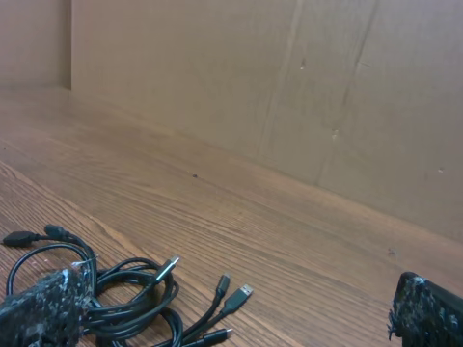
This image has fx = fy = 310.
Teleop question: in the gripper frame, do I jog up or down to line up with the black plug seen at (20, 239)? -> down
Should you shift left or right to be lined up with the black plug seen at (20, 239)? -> left
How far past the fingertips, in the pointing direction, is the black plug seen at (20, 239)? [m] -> about 0.212m
